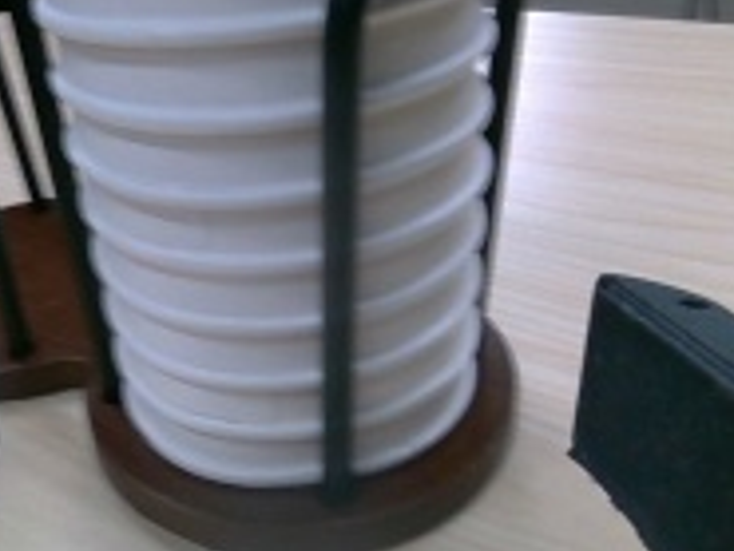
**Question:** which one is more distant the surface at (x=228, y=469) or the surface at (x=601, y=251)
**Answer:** The surface at (x=601, y=251) lies farther out.

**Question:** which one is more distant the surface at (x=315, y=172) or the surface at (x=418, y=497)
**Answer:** The surface at (x=418, y=497) lies farther out.

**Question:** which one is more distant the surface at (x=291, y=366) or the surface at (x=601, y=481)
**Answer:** The surface at (x=291, y=366) lies farther out.

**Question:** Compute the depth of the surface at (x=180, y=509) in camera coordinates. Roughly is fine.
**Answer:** The surface at (x=180, y=509) sits about 18 cm away.

